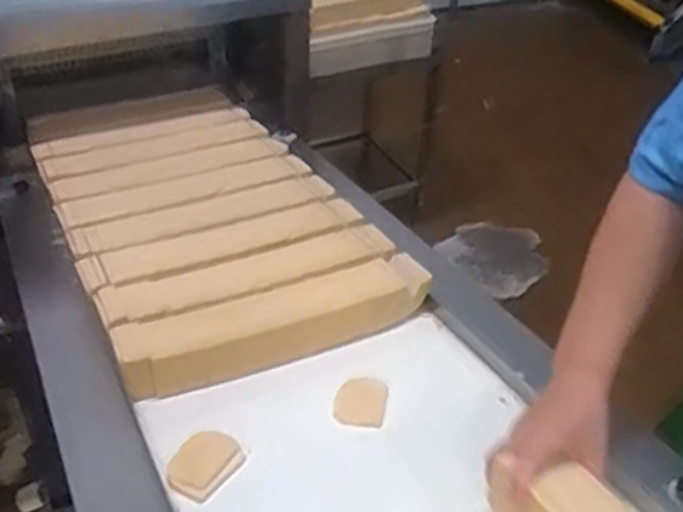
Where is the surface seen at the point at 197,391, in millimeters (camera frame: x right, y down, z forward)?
(-164, 154, 926)

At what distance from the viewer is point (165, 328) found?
0.957 m

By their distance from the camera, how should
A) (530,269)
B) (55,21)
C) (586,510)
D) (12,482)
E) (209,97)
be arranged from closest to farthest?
(586,510) → (55,21) → (209,97) → (12,482) → (530,269)

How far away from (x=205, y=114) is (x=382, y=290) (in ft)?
2.188

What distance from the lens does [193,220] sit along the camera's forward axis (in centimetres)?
117.3

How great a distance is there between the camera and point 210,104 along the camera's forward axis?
1.544m

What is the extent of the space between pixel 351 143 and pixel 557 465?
2.223 m

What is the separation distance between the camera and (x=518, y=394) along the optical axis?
2.968 ft

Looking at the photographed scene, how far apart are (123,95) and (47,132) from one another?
0.246 m

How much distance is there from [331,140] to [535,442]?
7.295 ft

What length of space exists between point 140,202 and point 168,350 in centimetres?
39.7

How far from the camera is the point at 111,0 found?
4.416 feet

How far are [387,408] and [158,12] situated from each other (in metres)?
0.825

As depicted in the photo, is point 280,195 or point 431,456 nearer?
point 431,456

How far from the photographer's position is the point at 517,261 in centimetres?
258.0

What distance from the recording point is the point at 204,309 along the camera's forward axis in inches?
38.78

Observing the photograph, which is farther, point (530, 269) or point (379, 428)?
point (530, 269)

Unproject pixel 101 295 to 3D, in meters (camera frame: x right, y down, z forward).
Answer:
(-0.298, 0.049, 1.009)

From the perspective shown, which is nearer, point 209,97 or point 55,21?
point 55,21

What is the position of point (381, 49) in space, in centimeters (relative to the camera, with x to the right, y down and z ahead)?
(11.4, -58.7, 231.0)

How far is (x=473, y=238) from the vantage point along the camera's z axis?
2.826 m

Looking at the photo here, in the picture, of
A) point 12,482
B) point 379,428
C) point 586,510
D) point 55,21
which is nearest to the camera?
point 586,510

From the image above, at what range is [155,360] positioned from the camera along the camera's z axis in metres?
0.901
